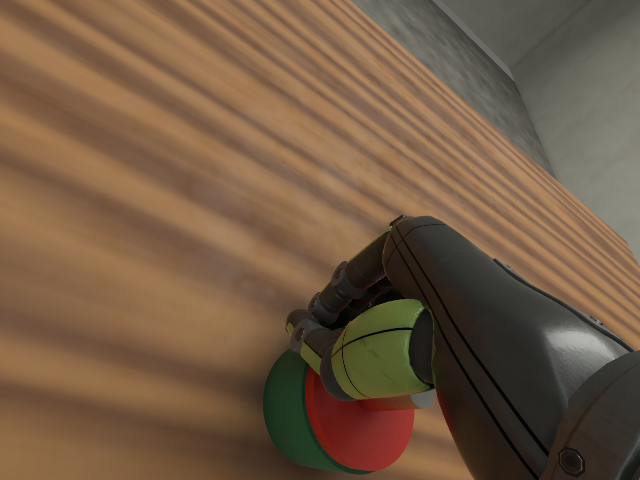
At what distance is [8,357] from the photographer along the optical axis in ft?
0.448

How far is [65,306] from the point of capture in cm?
15.5

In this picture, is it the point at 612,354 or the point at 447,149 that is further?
the point at 447,149

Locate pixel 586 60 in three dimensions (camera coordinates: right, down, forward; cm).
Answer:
(395.5, -266.4, 474.2)

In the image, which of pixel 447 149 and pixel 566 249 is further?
pixel 566 249

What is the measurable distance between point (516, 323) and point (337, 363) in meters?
0.064

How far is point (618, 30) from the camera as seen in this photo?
4503 mm

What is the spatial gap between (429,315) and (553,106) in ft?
20.720

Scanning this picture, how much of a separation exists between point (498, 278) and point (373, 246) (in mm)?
67

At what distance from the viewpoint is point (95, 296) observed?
0.163 m

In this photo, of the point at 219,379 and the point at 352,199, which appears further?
the point at 352,199

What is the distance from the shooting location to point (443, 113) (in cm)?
56.3

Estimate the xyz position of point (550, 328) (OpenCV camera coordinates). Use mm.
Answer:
(50, 19, 69)

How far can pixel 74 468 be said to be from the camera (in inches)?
5.23

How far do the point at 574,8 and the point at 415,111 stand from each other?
23.740ft

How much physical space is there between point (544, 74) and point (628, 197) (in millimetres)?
2931

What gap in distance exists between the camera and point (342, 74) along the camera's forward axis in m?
0.419

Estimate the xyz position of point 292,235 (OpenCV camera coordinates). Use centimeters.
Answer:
(-2.2, -0.4, 25.2)

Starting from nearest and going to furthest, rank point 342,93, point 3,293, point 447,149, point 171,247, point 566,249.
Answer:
point 3,293 < point 171,247 < point 342,93 < point 447,149 < point 566,249

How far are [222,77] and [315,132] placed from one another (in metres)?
0.100

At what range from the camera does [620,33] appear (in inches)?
175.45

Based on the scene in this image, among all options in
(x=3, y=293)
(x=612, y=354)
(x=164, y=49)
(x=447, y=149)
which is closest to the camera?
(x=612, y=354)

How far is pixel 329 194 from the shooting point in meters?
0.299
